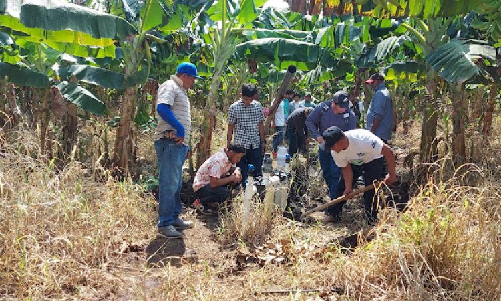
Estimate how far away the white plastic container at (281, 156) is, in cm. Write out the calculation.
Edge pixels: (282, 146), (282, 167)
True span ≈ 29.7 cm
Apparent span = 167 - 146 = 21 px
Focal length ≈ 420 px
Depth = focal length * true span / apparent span = 420 * 29.7 / 21 = 594.0 cm
